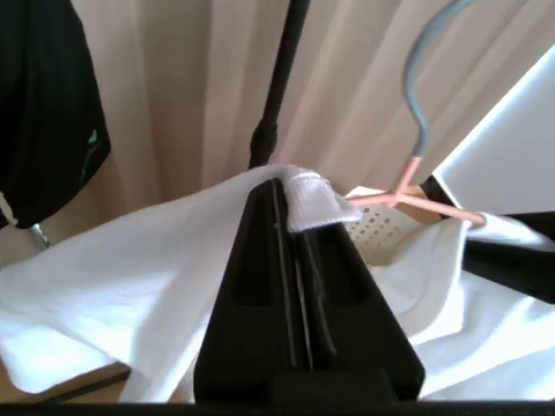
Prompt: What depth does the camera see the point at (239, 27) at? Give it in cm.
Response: About 61.7 cm.

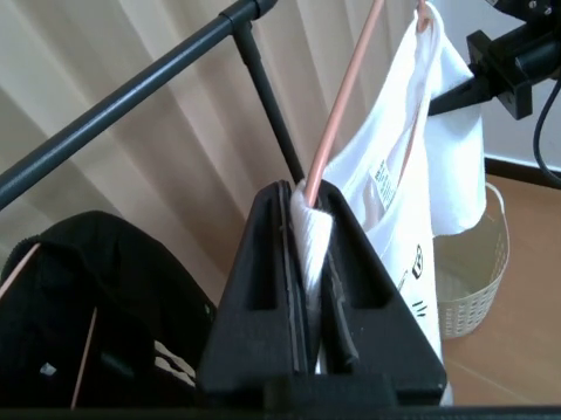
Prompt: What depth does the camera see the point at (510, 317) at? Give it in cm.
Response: About 122.3 cm.

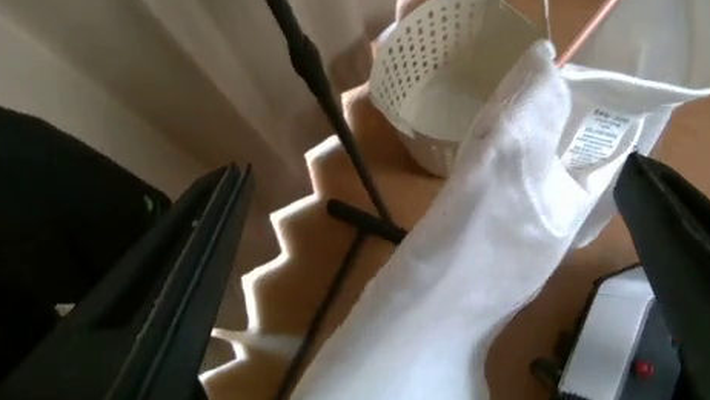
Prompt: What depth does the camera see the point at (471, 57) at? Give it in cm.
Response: About 127.6 cm.

